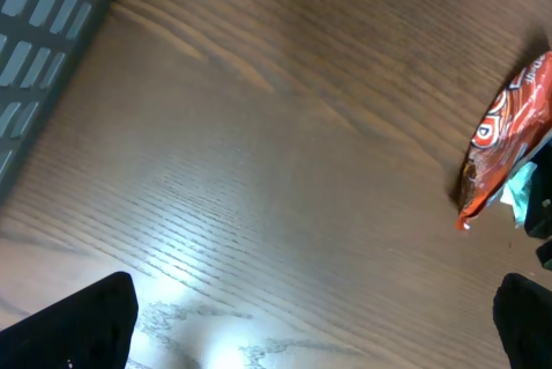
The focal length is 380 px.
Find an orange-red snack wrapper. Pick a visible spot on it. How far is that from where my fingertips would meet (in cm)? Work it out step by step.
Where the fingertips would meet: at (310, 294), depth ≈ 9.5 cm
Orange-red snack wrapper: at (523, 119), depth ≈ 31.1 cm
Forward = object depth - fingertip depth = 31.1 - 9.5 = 21.6 cm
Right of the fingertips ≈ 17.5 cm
Down from the fingertips ≈ -6.9 cm
Straight-line distance = √(forward² + right² + down²) = √(21.6² + 17.5² + (-6.9)²) = 28.6 cm
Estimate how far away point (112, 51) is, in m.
0.294
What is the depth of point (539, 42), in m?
0.335
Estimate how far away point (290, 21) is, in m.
0.308
